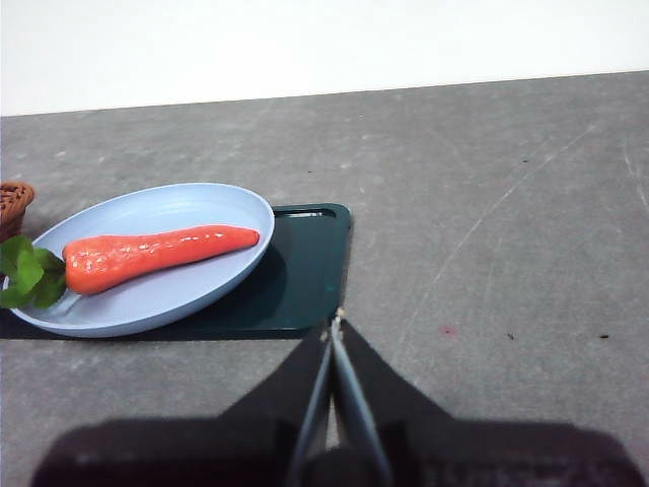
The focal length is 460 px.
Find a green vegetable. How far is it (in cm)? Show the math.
Pixel: (34, 271)
Edges: (32, 247), (32, 303)
Apparent size = 303 - 247 = 56 px
Physical size ~ 3.8 cm
Depth = focal length * physical size / apparent size = 460 * 3.8 / 56 = 31.2 cm
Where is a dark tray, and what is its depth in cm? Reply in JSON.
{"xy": [291, 291], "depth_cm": 32.8}
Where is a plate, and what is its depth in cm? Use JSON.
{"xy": [158, 298], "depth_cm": 33.1}
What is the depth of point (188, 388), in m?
0.270
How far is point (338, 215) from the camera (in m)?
0.404
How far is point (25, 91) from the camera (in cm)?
81.3
